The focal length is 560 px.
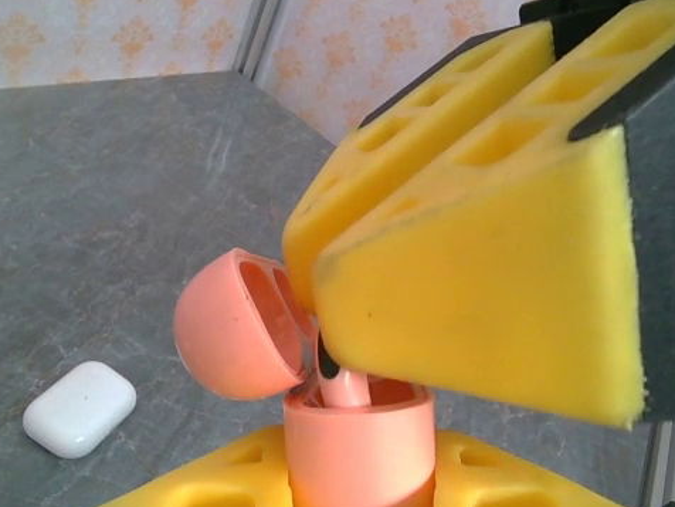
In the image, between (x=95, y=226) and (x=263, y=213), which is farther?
(x=263, y=213)

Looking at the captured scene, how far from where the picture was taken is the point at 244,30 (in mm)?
823

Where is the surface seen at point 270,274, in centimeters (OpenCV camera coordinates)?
(-1.0, 0.3, 8.7)

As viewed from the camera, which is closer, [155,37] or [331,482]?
[331,482]

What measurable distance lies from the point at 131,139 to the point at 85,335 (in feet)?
0.867

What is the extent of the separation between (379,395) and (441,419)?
1.346 ft

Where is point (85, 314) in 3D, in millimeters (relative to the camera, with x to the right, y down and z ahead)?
(-180, 44, 403)

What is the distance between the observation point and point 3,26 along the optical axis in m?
0.553

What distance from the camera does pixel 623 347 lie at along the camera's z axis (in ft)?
0.194

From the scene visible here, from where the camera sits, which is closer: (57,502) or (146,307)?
(57,502)

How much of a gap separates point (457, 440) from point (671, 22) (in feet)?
0.213

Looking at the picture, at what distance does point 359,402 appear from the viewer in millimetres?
75

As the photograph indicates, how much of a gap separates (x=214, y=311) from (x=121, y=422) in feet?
1.049

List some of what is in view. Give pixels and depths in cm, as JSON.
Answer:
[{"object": "pink charging case", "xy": [356, 475], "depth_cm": 7.0}]

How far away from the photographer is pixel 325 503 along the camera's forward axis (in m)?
0.071

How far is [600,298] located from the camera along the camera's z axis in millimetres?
58

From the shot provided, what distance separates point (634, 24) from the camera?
0.241 ft

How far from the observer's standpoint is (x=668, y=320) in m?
0.060
